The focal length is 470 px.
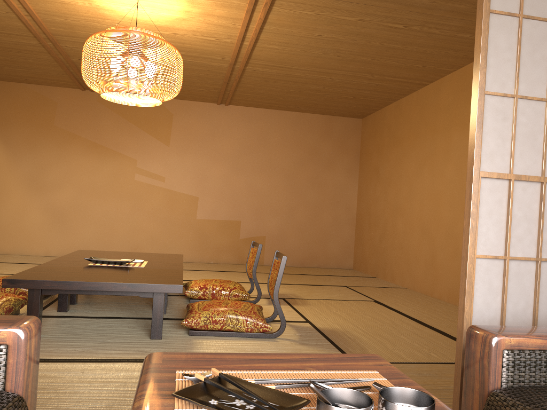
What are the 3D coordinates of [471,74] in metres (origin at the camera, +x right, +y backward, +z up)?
(2.03, -4.84, 1.43)

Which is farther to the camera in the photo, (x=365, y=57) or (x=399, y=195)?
(x=399, y=195)

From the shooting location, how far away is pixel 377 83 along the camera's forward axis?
5.78 m

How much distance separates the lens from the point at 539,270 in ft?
5.71

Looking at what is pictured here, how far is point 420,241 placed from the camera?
567 cm

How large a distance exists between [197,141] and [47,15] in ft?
10.6

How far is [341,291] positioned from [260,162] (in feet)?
9.64

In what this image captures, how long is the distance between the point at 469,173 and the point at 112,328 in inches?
95.4

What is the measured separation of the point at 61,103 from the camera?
6.99 m

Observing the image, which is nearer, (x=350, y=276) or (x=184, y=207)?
(x=350, y=276)

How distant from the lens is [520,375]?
4.11ft

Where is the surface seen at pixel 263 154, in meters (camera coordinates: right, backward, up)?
(-0.17, -7.55, 0.96)

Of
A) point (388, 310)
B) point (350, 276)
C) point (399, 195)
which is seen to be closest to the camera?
point (388, 310)

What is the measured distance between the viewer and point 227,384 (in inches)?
32.1

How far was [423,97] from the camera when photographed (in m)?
5.82

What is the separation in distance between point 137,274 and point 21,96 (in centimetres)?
511

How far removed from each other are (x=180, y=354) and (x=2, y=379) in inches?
15.6

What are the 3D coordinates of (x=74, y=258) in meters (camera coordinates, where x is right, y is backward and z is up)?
(-1.61, -3.83, -0.36)

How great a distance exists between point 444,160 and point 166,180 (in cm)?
407

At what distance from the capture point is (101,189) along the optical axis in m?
7.10

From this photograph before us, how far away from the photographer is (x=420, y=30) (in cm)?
414

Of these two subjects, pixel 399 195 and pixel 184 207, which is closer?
pixel 399 195

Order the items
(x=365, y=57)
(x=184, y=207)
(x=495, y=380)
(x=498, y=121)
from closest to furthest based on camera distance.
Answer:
(x=495, y=380) → (x=498, y=121) → (x=365, y=57) → (x=184, y=207)
